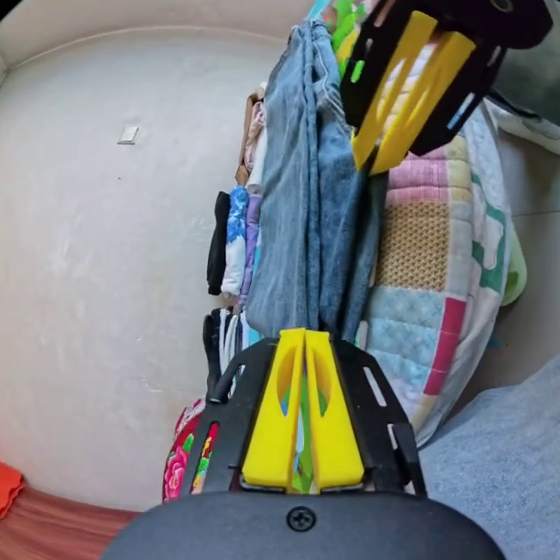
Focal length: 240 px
1. How far apart, point to point, are pixel (520, 303) and pixel (240, 303)?
A) 147.2 centimeters
B) 104.3 centimeters
B)
2. How far apart, point to point, are pixel (116, 299) and pixel (130, 338)?
A) 97.7 centimeters
B) 38.7 centimeters
C) 24.4 centimeters
D) 61.5 centimeters
C)
3. How far apart, point to point, are pixel (472, 149) and pixel (149, 493)?
A) 227.0 centimeters
B) 457.8 centimeters
A)
4. Can you tell if pixel (520, 303) is more than 100 centimeters away from the camera?
A) No
B) Yes
A)
5. Estimate the distance from the camera to pixel (149, 493).
A) 79.7 centimeters
B) 116.4 centimeters
B)
6. I'd like to know which is nearer the camera: pixel (130, 338) or pixel (472, 149).
A) pixel (130, 338)
B) pixel (472, 149)
B)
7. Check whether the distance from the camera to pixel (116, 299) exceeds 300 centimeters.
A) Yes
B) No
B)
